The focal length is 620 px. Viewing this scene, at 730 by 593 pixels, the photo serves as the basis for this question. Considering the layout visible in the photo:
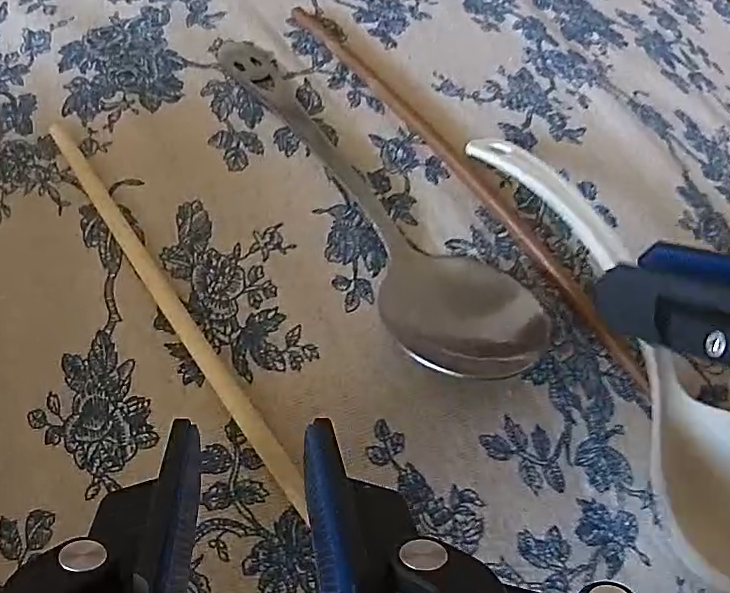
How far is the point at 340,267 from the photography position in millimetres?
175

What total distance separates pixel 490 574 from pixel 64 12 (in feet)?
0.846

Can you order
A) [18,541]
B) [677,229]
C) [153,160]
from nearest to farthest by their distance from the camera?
1. [18,541]
2. [153,160]
3. [677,229]

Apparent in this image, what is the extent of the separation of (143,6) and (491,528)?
23.5 centimetres

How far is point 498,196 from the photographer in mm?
197

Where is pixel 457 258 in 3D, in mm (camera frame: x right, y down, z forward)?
(28, -11, 181)

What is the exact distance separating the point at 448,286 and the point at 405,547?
95 millimetres

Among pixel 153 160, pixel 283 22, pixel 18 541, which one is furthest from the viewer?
pixel 283 22

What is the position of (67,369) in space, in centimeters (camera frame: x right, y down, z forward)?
(-7.5, 1.9, 14.3)

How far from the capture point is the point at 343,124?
207mm

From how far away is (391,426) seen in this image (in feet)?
0.504

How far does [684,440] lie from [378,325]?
0.098m

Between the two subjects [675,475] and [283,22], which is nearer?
[675,475]

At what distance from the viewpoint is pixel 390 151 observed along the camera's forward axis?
20.4 cm

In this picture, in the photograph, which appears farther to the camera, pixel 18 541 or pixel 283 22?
pixel 283 22

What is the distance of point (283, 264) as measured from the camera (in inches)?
6.79

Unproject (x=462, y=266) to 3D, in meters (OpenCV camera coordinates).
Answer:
(0.028, -0.008, 0.176)

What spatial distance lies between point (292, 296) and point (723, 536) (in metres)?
0.145

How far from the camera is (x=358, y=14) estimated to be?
248mm

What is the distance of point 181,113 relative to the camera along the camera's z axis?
19.7 centimetres

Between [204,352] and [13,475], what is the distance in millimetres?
58

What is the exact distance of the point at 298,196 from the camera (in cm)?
18.7

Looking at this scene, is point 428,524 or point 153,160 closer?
point 428,524
